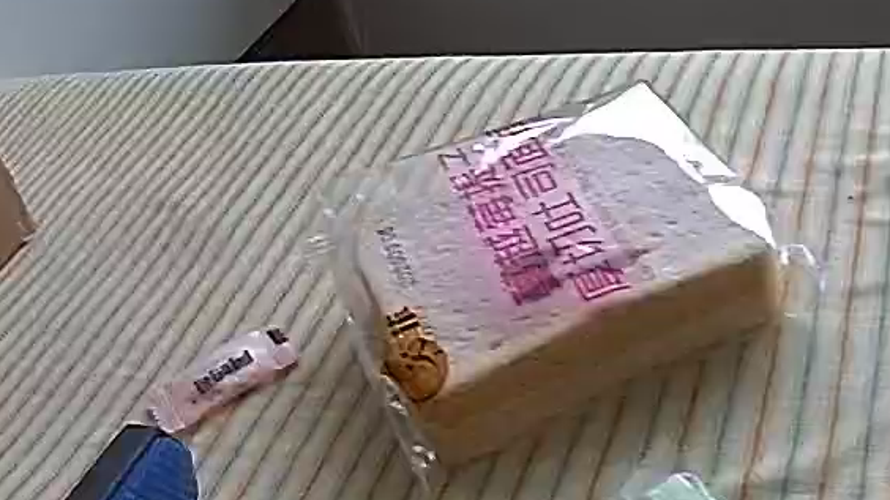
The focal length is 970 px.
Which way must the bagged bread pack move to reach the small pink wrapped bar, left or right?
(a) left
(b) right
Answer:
(a)
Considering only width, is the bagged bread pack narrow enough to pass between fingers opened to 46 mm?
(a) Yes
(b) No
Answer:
(b)
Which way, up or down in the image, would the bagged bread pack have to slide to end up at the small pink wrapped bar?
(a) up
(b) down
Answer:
(b)
